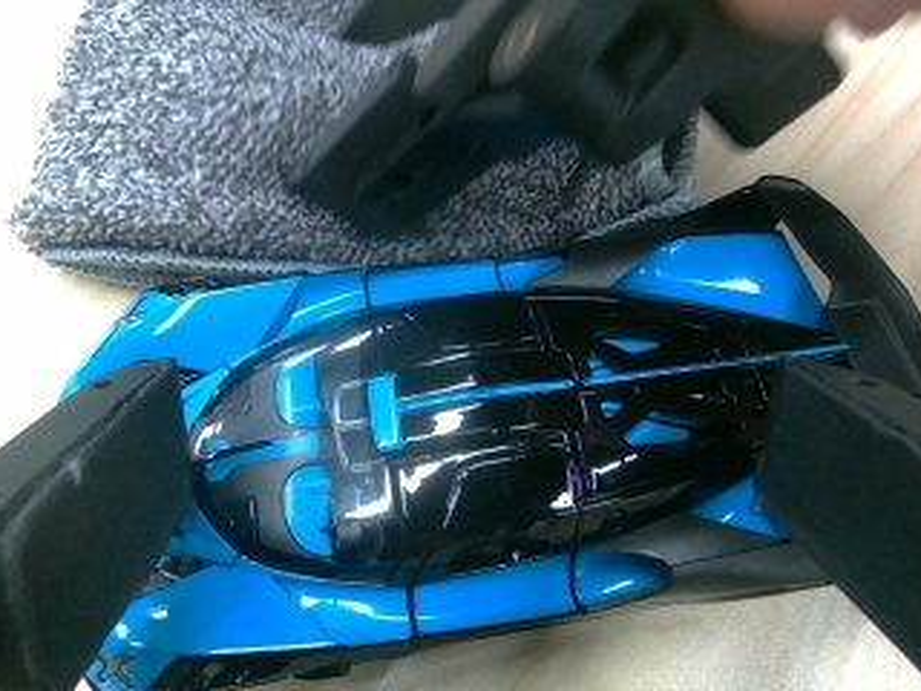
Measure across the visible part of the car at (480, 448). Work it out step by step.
Real size ≈ 6.2 cm
Edge pixels: (449, 263), (512, 629)
Size in pixels = √((512 − 449)² + (629 − 263)²) = 371 px
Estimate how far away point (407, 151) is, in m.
0.102
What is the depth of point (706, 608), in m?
0.112
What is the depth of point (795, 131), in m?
0.164
